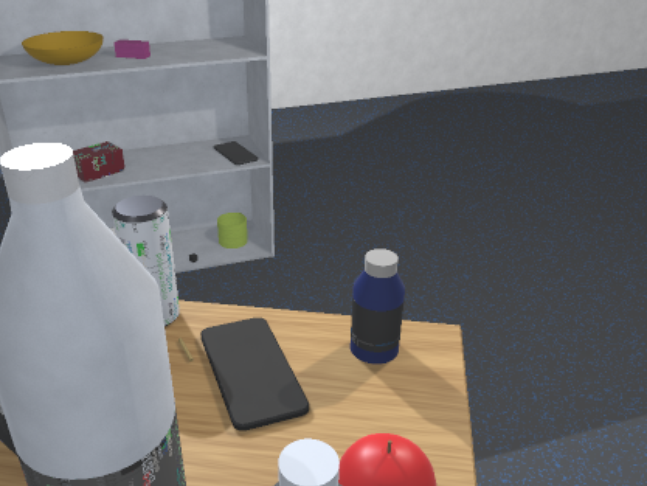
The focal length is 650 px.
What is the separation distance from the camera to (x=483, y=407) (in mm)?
1437

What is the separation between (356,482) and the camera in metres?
0.445

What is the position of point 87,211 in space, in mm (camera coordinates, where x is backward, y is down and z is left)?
(-293, -14, 108)

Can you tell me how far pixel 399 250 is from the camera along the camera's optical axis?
2.011 meters

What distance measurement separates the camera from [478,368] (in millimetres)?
1548

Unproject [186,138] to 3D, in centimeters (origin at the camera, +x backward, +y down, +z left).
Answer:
(-193.9, -30.9, 40.8)

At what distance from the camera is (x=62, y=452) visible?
30.8 cm

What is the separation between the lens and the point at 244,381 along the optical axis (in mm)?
597

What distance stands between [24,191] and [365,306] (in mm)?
383

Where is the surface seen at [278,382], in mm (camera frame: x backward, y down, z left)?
(-597, 129, 41)

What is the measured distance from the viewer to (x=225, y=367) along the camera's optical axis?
613 mm

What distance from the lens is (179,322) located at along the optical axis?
0.685 m

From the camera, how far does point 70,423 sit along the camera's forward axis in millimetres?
299
